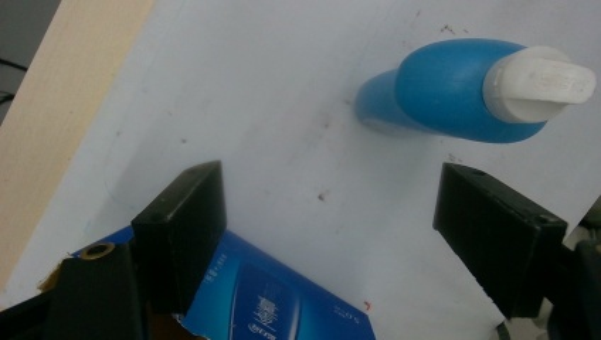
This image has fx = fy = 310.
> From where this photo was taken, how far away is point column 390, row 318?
Roughly 34.9 cm
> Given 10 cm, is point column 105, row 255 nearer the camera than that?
Yes
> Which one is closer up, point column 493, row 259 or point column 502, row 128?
Point column 493, row 259
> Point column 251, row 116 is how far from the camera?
Roughly 31.8 cm
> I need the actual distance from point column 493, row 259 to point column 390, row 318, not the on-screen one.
Roughly 31.1 cm
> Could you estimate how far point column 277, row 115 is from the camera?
Roughly 31.8 cm
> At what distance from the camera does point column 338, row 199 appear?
Roughly 33.0 cm
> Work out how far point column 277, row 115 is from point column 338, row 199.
Roughly 10.9 cm
